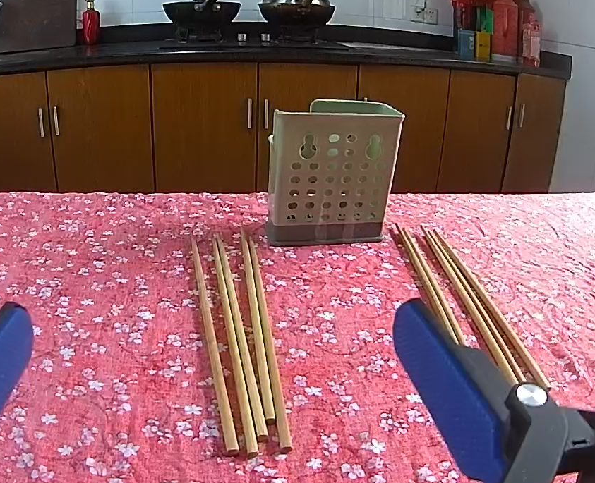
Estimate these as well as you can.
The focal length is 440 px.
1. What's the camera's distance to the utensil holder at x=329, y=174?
0.440 m
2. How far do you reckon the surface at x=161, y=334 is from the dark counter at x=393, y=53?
1.646 m
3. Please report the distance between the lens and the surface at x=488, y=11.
1.858 m
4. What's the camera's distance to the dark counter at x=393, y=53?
1.645 m
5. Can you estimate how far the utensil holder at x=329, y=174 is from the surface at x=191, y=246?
0.163 m
